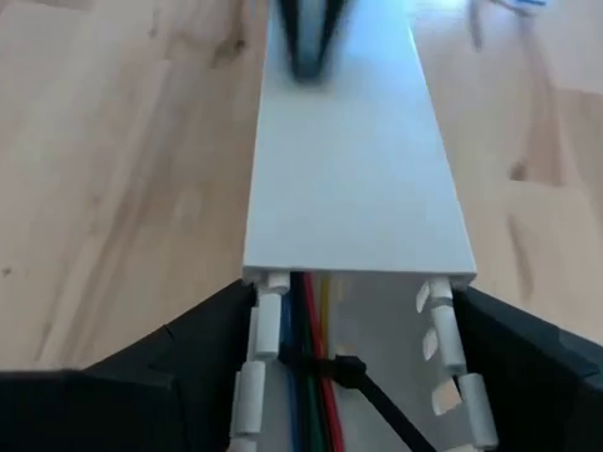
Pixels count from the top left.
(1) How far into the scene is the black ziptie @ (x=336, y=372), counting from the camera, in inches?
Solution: 5.3 inches
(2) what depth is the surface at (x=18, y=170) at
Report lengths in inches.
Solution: 6.6 inches
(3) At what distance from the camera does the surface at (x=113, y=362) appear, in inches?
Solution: 2.4 inches
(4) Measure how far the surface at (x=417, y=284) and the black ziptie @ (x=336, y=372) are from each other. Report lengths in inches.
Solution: 2.1 inches
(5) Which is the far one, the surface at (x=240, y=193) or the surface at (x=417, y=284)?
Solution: The surface at (x=240, y=193)
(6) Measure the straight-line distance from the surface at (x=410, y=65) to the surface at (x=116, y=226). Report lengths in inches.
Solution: 4.9 inches
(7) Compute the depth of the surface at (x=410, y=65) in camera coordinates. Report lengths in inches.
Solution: 5.3 inches
